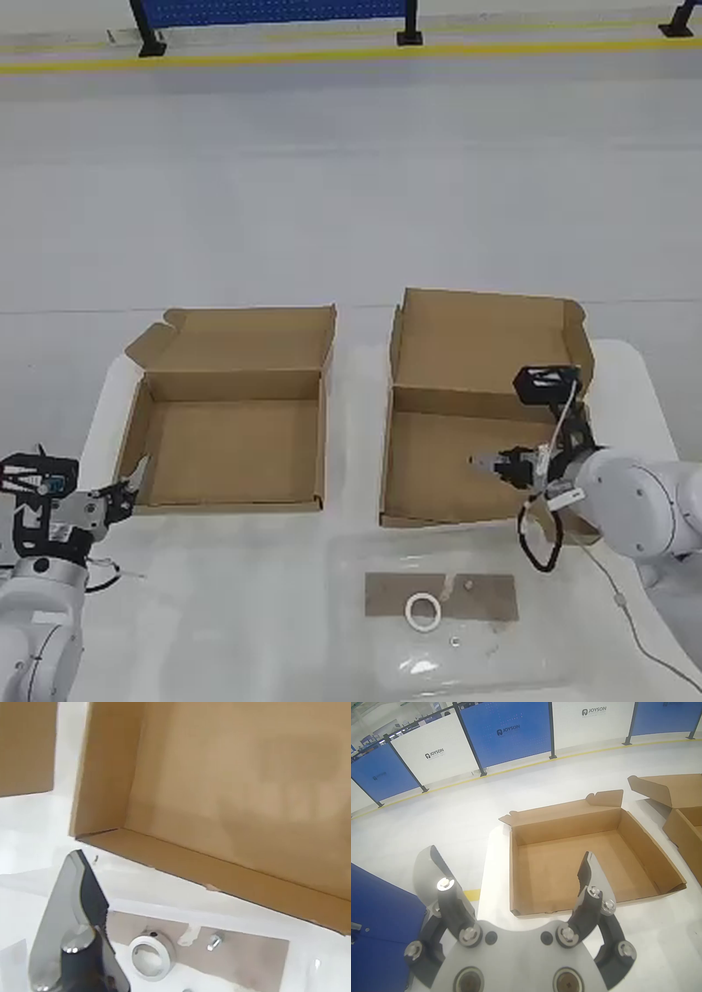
The direct distance between the card strip at (252,959) and the small bolt at (214,940) works out to 0.041 m.
The direct distance between pixel (289,813) and pixel (137,780) works out to 0.153 m.
The direct distance between pixel (213,791) and pixel (51,777) works out to 0.194 m.
The direct distance between pixel (191,935) and pixel (18,905) works out to 0.175 m.
The range from the camera to the small bolt at (214,940) is 0.324 m.
From the lens, the card strip at (252,959) is about 0.311 m away.
The depth of pixel (289,813) is 0.270 m.
In the depth comparison of pixel (50,927) and pixel (191,935), the closer one is pixel (50,927).
